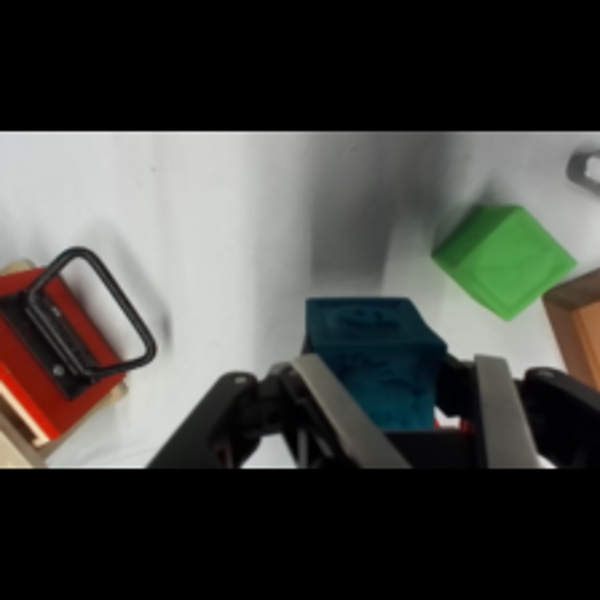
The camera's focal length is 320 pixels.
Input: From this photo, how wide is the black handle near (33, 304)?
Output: About 63mm across.
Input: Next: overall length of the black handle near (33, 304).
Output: It's 94mm long.
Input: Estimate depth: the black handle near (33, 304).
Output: About 235mm from the camera.
